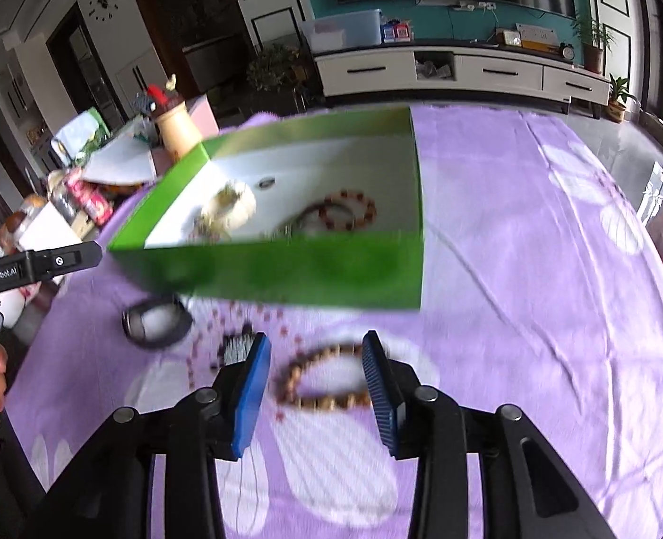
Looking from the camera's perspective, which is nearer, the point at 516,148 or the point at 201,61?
the point at 516,148

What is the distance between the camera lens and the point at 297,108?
5.233 ft

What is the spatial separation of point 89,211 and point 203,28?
3660mm

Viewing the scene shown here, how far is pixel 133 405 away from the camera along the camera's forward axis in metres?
0.19

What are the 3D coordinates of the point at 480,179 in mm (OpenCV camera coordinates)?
(165, -98, 279)

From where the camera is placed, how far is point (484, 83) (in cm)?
132.4

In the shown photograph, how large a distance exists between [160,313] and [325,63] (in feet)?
5.86

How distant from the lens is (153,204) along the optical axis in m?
0.28

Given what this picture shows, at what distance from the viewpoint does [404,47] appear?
1292 mm

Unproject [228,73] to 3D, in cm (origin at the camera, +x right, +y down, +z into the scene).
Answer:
(-123.1, -238.5, 278.6)

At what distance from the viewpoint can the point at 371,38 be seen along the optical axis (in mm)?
1311

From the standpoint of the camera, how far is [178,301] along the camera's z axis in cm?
23.2

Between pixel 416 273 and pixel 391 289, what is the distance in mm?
22

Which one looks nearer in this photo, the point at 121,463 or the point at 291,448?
the point at 121,463

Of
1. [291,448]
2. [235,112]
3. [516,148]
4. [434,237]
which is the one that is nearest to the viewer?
[291,448]

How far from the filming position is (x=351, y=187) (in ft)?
1.01

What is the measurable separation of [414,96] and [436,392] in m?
1.92
